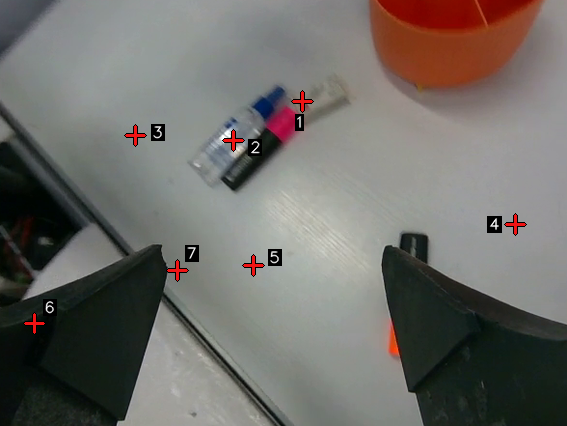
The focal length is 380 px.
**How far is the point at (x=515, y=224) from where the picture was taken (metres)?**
Somewhere near 0.322 meters.

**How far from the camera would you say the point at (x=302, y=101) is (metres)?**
Somewhere near 0.394 meters.

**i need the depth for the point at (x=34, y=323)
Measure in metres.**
Close to 0.075 meters.

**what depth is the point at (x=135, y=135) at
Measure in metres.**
Somewhere near 0.459 meters.

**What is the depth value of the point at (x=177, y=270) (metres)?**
Its depth is about 0.392 meters.

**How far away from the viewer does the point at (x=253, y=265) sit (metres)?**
It's about 0.373 meters away.

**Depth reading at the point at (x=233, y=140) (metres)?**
About 0.394 meters.

